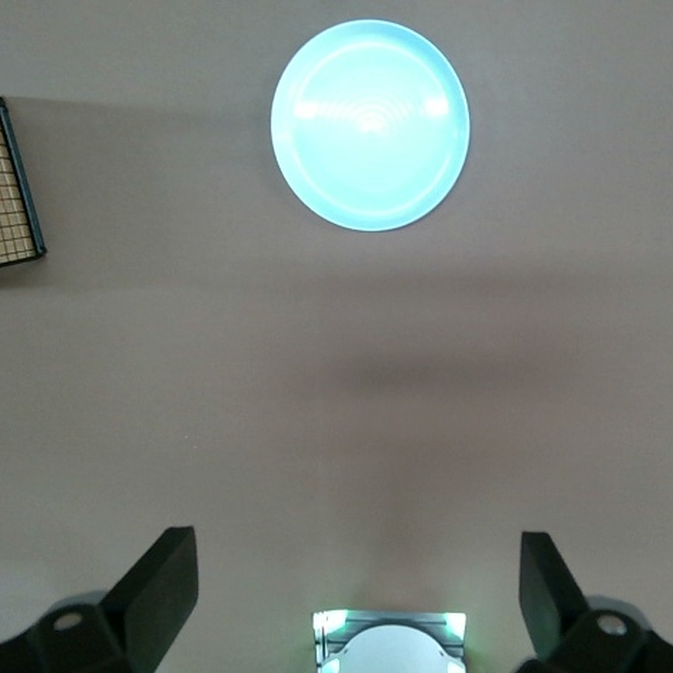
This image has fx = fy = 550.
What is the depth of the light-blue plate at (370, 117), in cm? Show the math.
True size ≈ 18.4 cm
Edges: (271, 125), (468, 125)
Size in pixels = 468 − 271 = 197 px
Depth = focal length × true size / size in pixels = 550 × 18.4 / 197 = 51.4 cm
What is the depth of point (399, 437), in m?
0.63
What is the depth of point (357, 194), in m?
0.54
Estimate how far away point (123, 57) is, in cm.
51.7
